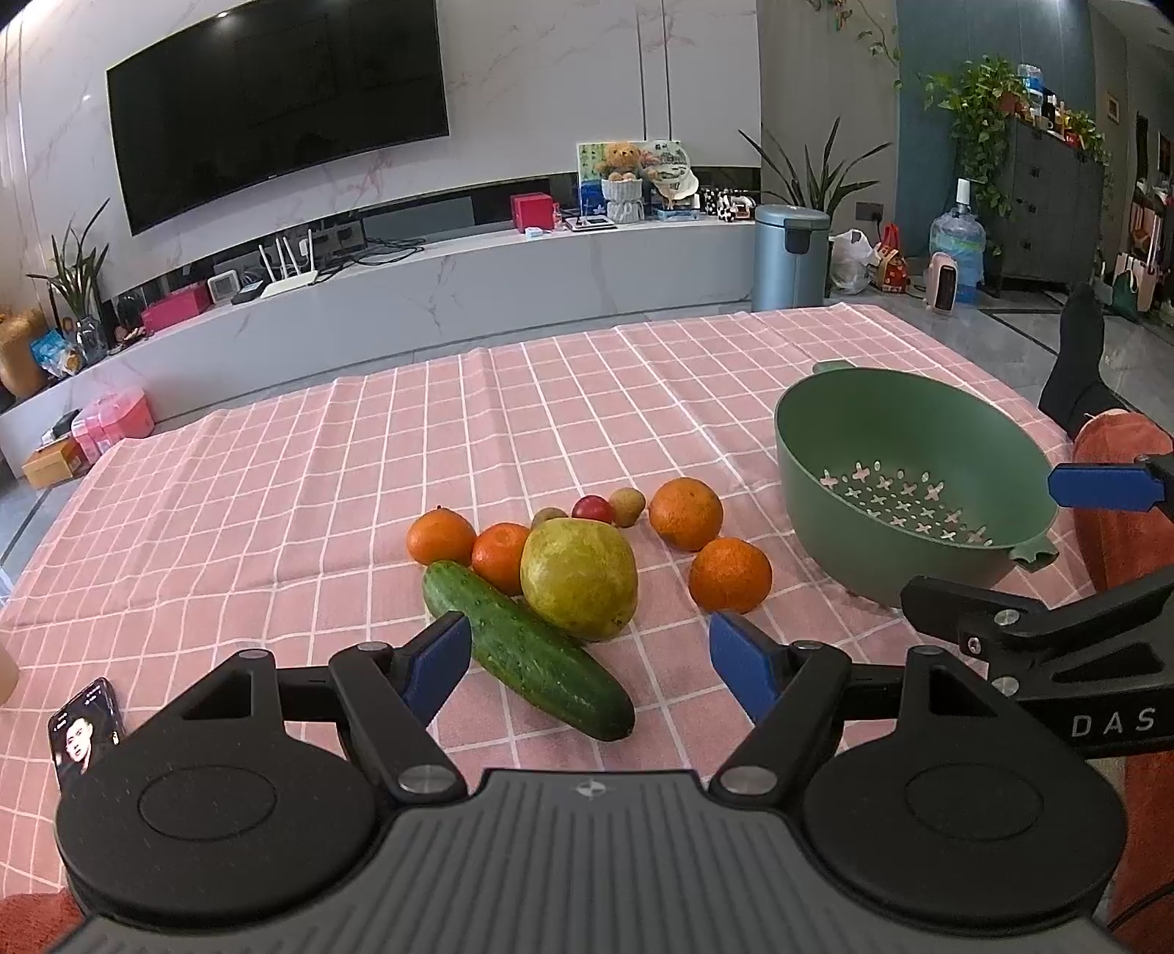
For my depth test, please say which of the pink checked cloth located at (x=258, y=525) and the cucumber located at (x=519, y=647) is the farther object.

The more distant is the pink checked cloth.

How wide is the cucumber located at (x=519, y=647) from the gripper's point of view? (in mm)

It's about 36 mm across.

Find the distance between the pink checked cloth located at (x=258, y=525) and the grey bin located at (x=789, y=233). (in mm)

Around 1538 mm.

